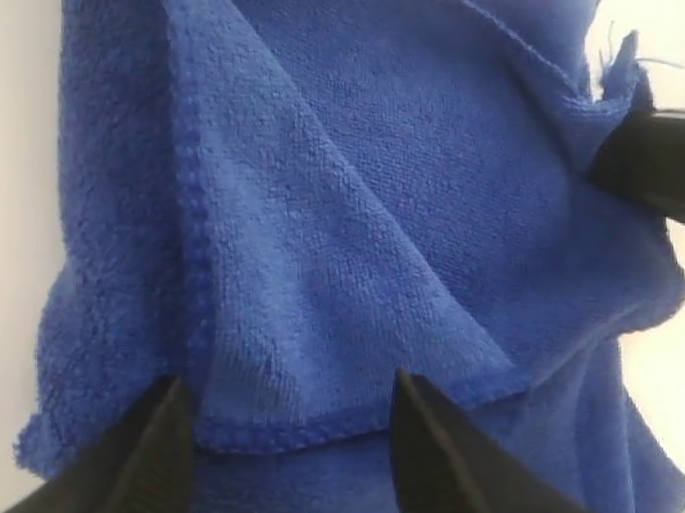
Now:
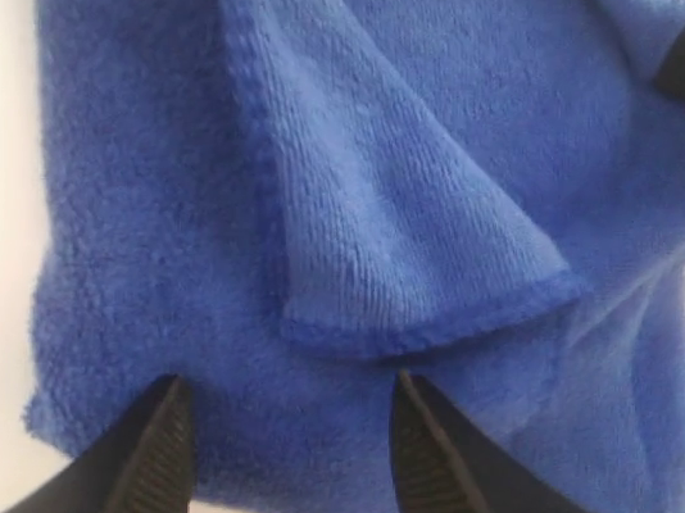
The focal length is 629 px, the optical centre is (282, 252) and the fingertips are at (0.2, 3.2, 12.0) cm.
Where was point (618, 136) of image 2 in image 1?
[559, 217]
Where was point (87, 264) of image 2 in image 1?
[94, 293]
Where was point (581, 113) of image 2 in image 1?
[528, 196]
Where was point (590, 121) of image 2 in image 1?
[536, 203]
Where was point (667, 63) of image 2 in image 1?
[598, 160]
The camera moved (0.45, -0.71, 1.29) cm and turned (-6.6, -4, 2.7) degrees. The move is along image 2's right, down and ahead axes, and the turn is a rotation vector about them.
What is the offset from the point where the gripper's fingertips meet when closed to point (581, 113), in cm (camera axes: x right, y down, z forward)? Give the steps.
In image 1: (528, 196)
Lens distortion: small, but the point shifts too little to triangulate reliably
Depth by eye ≈ 17.3 cm
Right of the camera = (x - centre x) * depth / focal length = (581 - 282) * 17.3 / 629 = 8.2 cm
Down from the camera = (y - centre y) * depth / focal length = (113 - 252) * 17.3 / 629 = -3.8 cm
Offset = (right, down, depth) - fingertips = (8.2, -3.8, 17.3) - (0.2, 3.2, 12.0) = (8.0, -7.0, 5.3) cm
Between the fingers? no
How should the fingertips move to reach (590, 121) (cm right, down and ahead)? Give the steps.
In image 1: (536, 203)
Lens distortion: small
Without the rotation = (536, 203) rotated by (6.6, 4, -2.7) degrees = (589, 113)
Parallax in y = 113 - 121 = -8 px, too small to triangulate
Depth by eye ≈ 17.4 cm
Right of the camera = (x - centre x) * depth / focal length = (590 - 282) * 17.4 / 629 = 8.5 cm
Down from the camera = (y - centre y) * depth / focal length = (121 - 252) * 17.4 / 629 = -3.6 cm
Offset = (right, down, depth) - fingertips = (8.5, -3.6, 17.4) - (0.2, 3.2, 12.0) = (8.3, -6.8, 5.4) cm
Between the fingers? no
